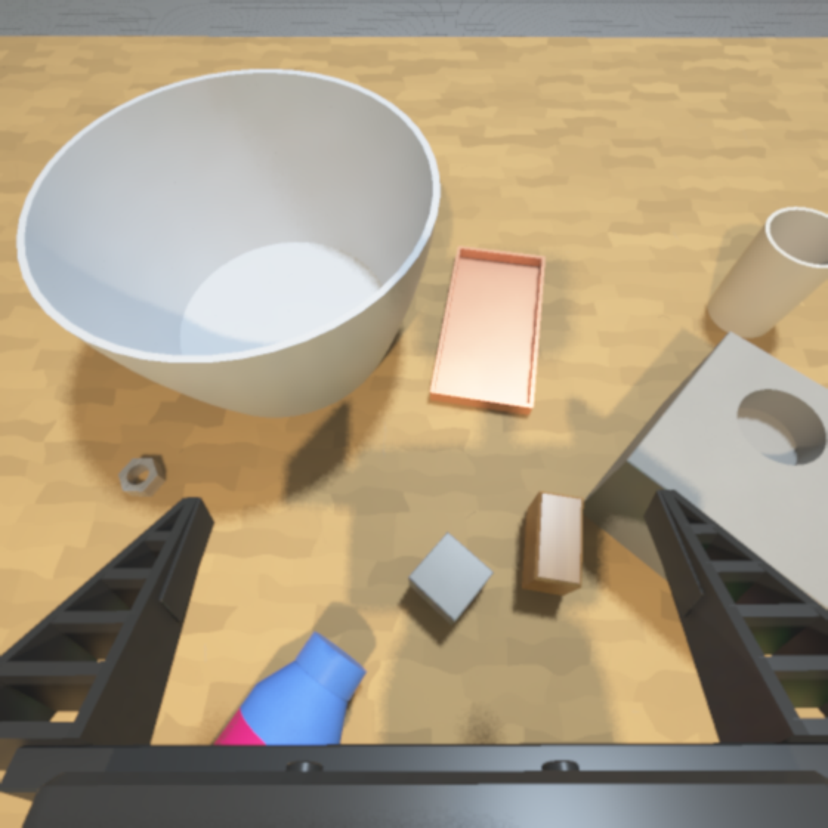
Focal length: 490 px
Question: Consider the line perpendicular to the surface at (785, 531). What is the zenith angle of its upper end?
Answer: 0°.

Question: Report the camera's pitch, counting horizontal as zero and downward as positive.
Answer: 63°.

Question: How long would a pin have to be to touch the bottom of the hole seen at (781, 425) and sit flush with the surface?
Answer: 18 millimetres.

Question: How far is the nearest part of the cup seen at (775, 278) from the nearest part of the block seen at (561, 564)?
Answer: 172 millimetres.

